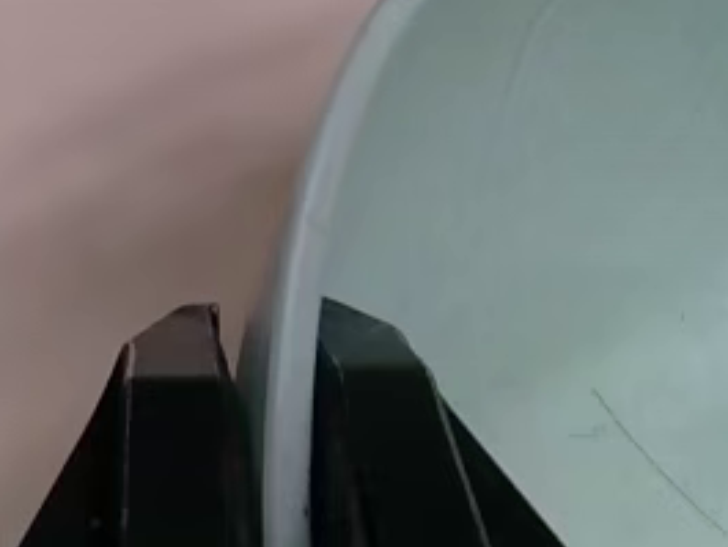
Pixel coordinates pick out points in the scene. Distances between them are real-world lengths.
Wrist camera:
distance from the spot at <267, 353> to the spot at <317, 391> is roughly 0.005 metres
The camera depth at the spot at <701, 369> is 0.157 metres.
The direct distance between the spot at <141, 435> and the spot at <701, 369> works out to 0.106 metres.
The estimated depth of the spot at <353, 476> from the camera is 0.069 metres.
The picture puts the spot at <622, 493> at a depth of 0.148 metres.
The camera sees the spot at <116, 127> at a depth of 0.280 metres.
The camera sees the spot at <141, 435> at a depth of 0.069 metres.
